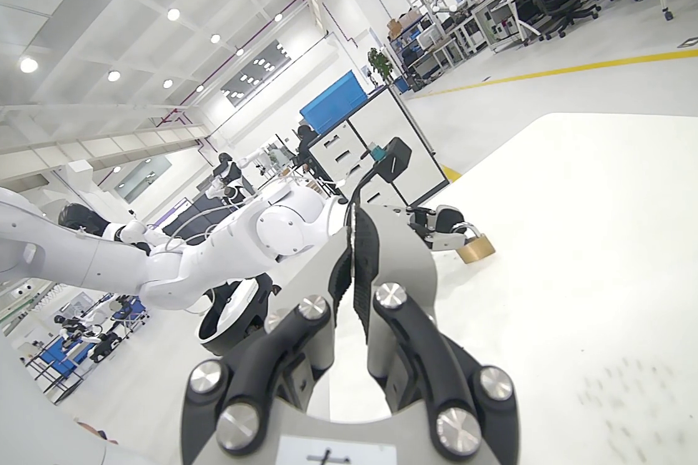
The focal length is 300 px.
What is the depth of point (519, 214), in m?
0.426
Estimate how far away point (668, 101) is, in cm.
143.5
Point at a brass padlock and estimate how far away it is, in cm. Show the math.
Pixel: (478, 248)
Endpoints: (462, 260), (489, 242)
Span in pixels = √((489 − 462)² + (260 − 242)²) = 32 px
Actual span ≈ 4.2 cm
Distance = focal length × actual span ÷ span in pixels = 300 × 4.2 ÷ 32 = 39.4 cm
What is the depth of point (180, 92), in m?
5.663
